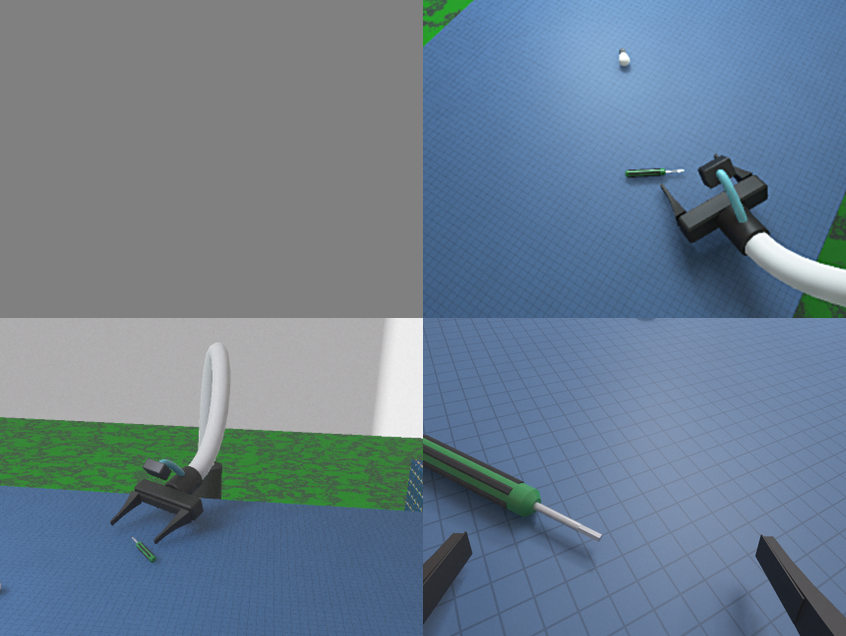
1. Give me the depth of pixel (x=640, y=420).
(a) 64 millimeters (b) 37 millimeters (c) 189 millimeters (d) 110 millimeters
(c)
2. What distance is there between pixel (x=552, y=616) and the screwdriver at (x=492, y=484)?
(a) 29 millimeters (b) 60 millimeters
(b)
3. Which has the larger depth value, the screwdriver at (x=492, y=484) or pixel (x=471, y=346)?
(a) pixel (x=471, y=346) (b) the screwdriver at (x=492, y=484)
(a)
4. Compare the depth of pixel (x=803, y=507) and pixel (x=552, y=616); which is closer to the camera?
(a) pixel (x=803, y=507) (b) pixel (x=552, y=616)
(b)
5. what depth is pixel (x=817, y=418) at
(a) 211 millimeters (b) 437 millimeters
(a)
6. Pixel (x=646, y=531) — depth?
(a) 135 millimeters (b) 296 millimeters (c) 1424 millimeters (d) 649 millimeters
(a)
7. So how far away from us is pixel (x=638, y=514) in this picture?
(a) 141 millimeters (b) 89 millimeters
(a)
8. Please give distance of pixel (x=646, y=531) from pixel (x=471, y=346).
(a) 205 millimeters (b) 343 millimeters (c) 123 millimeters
(a)
